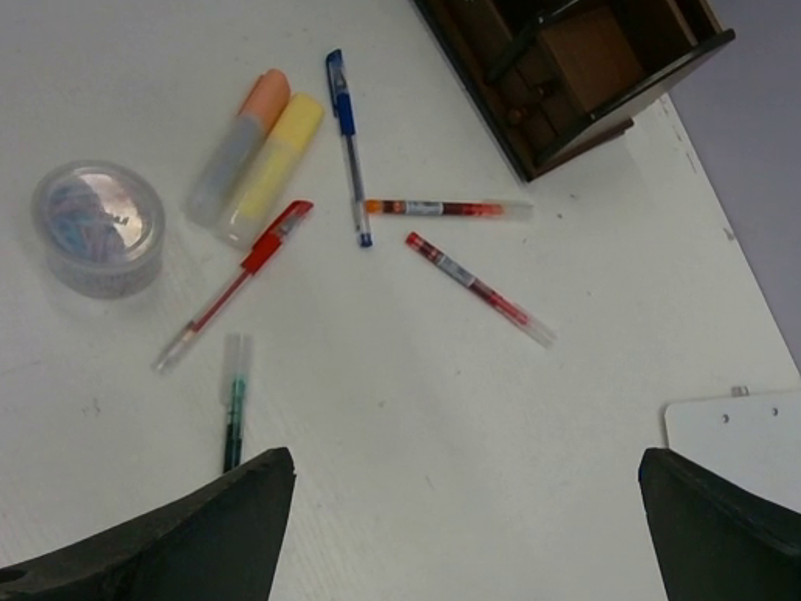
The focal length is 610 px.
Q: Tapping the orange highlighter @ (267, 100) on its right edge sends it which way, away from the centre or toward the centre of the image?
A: away from the centre
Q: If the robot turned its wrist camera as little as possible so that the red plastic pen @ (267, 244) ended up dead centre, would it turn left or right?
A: left
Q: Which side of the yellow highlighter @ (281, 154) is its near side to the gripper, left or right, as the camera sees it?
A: right
